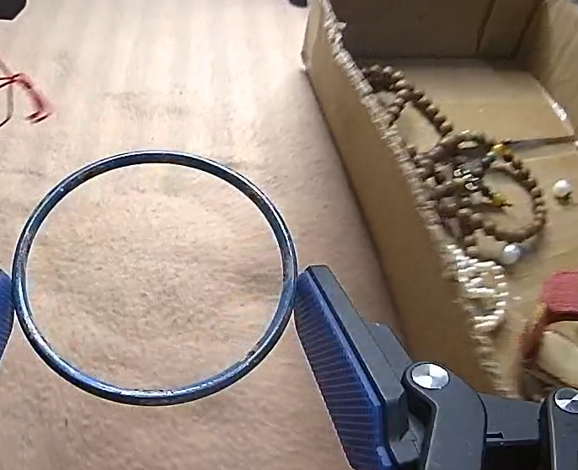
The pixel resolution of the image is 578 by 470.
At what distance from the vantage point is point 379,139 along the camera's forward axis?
17.5cm

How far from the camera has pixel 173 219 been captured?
20.9cm

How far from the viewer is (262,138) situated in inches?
9.60

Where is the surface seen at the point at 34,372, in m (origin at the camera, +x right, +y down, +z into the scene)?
(-0.085, 0.051, 0.161)

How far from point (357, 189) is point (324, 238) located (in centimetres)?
2.7

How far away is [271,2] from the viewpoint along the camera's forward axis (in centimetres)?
32.5

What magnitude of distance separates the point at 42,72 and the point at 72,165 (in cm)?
7.6

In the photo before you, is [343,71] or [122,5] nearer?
[343,71]

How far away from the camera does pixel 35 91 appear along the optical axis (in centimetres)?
23.9

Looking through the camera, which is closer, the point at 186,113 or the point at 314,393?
the point at 314,393

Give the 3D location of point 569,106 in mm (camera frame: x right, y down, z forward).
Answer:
(176, -66, 278)

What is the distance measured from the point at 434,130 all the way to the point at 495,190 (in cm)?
4.4

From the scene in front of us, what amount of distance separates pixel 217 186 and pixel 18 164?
92mm

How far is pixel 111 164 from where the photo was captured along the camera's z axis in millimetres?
135

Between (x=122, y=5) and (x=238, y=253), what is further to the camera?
(x=122, y=5)

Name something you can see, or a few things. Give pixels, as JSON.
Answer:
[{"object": "cardboard box", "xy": [342, 50]}, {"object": "blue bangle", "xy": [155, 278]}]

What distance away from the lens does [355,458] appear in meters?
0.086

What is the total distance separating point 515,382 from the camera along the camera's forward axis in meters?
0.185
